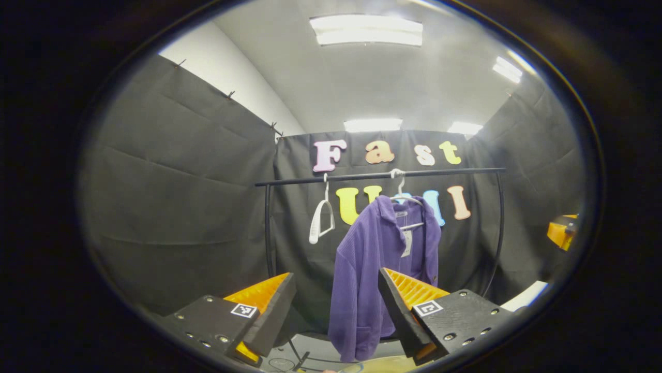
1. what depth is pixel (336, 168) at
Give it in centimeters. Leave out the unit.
131
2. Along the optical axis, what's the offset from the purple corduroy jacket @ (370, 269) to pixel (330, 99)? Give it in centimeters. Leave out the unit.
199
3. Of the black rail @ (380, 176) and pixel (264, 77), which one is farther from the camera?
pixel (264, 77)
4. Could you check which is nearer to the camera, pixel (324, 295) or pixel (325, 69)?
pixel (324, 295)
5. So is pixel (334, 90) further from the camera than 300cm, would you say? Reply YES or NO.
NO
